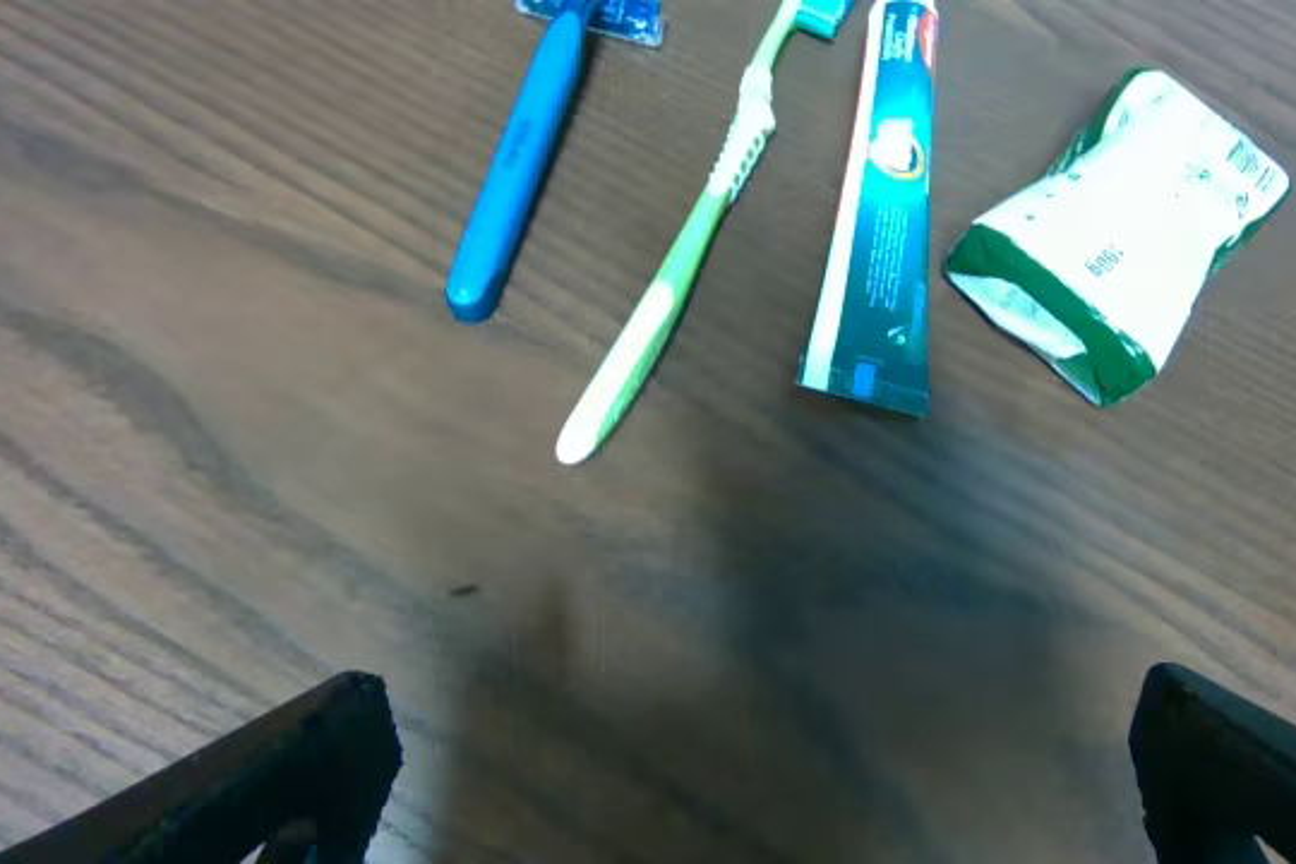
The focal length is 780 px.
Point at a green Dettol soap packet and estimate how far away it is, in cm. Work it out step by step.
Location: (1088, 260)
Edges: (1049, 172), (1196, 291)
Span in pixels = √((1196 - 1049)² + (291 - 172)²) = 189 px
Actual span ≈ 4.6 cm
Distance from the camera = focal length · actual span / span in pixels = 780 · 4.6 / 189 = 19.0 cm
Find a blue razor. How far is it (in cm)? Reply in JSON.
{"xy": [490, 243], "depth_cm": 18.7}
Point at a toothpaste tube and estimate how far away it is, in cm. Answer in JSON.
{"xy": [865, 356], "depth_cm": 19.1}
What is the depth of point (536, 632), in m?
0.164
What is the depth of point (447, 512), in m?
0.171
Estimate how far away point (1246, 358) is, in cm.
21.8
